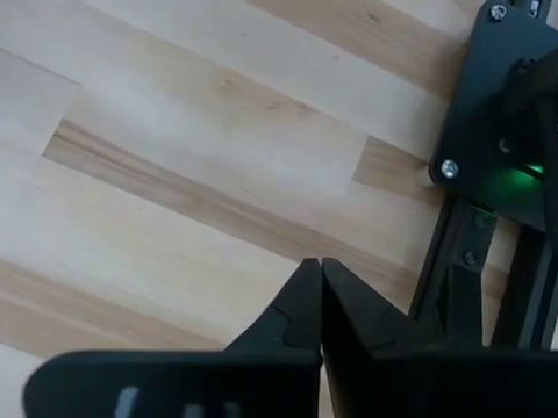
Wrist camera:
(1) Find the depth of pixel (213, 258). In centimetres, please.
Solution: 20.4 centimetres.
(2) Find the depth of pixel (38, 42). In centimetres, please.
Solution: 20.2 centimetres.
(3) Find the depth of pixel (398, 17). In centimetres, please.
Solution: 24.5 centimetres.
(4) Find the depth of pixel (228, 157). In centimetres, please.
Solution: 21.3 centimetres.
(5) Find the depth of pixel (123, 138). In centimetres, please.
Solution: 20.4 centimetres.
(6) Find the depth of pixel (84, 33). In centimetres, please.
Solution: 20.7 centimetres.
